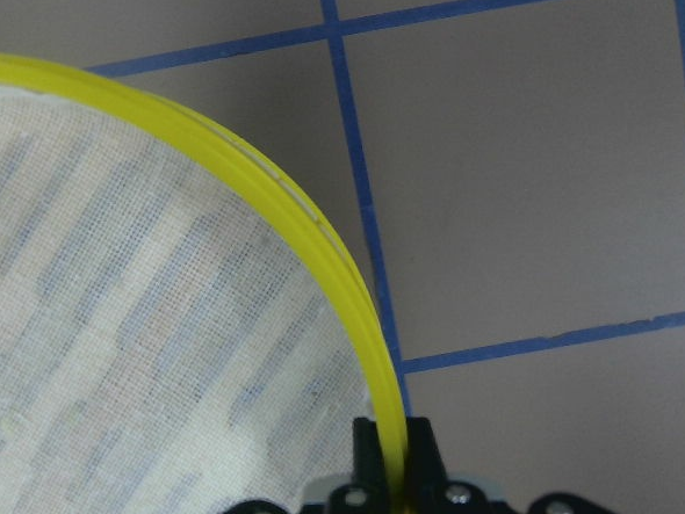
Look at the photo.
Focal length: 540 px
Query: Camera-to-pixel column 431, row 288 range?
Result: 376mm.
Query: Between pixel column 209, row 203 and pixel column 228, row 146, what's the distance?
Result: 31mm.
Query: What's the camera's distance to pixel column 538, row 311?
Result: 376mm.
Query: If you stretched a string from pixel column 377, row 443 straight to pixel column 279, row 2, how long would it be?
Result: 312mm.
